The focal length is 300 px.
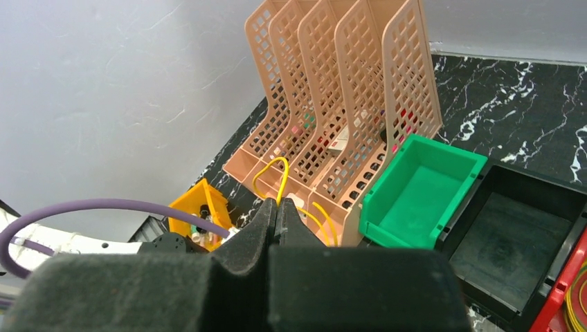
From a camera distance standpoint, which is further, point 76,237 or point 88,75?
point 88,75

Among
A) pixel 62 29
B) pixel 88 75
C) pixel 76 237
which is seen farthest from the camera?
pixel 88 75

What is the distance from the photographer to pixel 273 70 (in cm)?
65.9

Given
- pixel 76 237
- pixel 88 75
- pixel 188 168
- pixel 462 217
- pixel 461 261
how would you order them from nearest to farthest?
pixel 76 237, pixel 462 217, pixel 461 261, pixel 88 75, pixel 188 168

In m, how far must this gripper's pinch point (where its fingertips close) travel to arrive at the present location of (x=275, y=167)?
0.51

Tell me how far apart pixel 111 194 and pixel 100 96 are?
24.6 centimetres

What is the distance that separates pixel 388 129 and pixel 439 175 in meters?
0.14

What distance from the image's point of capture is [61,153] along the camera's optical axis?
658mm

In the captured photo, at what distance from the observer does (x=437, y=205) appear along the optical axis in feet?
1.61

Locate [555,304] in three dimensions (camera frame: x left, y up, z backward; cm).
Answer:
(-26.9, -14.0, -30.6)

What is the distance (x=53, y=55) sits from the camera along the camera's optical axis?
1.946 ft

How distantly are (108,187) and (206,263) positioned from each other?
84.6 centimetres

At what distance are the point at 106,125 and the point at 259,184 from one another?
0.39 metres

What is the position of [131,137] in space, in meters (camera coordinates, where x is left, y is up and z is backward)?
(0.405, 0.079, -0.742)

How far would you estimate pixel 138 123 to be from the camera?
0.74m

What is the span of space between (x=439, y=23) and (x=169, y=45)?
0.62 meters

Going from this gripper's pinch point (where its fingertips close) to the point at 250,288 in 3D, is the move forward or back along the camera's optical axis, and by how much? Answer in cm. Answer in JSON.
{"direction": "back", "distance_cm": 9.8}

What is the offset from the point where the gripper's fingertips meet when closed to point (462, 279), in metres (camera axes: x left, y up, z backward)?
(-0.226, -0.126, -0.237)

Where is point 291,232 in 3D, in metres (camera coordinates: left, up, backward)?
(0.001, -0.020, -0.095)

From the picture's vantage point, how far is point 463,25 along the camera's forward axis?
61.1 cm

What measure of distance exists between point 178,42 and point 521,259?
807 mm

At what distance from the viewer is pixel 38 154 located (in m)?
0.63

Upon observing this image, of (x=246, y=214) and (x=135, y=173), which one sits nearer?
(x=246, y=214)

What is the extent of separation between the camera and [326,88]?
563mm

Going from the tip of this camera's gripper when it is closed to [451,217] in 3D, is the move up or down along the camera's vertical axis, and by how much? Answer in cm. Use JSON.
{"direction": "down", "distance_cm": 4.7}

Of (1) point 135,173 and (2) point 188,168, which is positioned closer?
(1) point 135,173

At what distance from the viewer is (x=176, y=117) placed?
0.80 meters
